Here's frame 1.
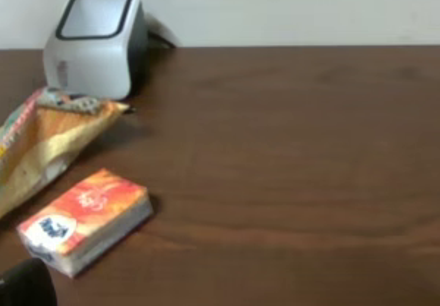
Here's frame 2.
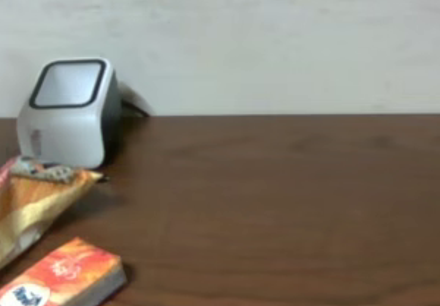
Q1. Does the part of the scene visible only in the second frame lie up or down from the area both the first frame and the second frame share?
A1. up

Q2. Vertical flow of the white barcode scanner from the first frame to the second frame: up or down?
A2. down

